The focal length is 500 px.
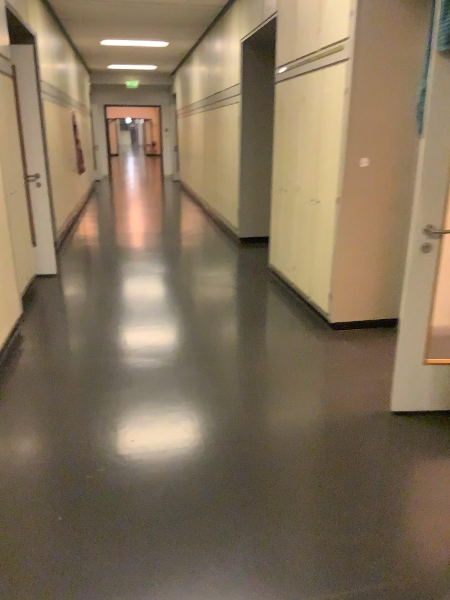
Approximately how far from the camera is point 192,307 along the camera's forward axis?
4.20 m

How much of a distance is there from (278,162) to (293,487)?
3368 millimetres

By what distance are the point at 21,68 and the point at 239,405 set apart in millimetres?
3384

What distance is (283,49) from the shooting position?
174 inches

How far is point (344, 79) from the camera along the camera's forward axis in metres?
3.19

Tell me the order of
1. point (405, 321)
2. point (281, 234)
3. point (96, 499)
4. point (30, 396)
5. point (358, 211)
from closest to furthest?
point (96, 499), point (405, 321), point (30, 396), point (358, 211), point (281, 234)

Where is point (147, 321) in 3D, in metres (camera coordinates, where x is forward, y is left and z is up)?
(3.89, 0.60, -0.22)

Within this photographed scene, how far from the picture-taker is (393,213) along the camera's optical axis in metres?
3.55

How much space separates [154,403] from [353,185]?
1.96 metres

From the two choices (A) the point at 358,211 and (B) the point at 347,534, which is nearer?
(B) the point at 347,534

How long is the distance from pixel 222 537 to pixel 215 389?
1.11 m

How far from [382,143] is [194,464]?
2.42 meters

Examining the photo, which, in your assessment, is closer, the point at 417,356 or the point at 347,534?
the point at 347,534

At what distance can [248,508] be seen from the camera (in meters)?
1.95

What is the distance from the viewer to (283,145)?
4.55 meters

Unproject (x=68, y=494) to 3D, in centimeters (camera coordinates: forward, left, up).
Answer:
(203, 63, -82)

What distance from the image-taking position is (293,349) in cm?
338

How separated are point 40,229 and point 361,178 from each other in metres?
2.90

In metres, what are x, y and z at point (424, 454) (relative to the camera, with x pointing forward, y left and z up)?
(2.28, -0.91, -0.74)

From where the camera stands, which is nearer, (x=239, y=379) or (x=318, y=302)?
(x=239, y=379)

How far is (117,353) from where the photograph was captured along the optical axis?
332 cm

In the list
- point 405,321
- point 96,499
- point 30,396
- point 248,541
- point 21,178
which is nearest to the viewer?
point 248,541

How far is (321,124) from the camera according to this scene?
3625mm
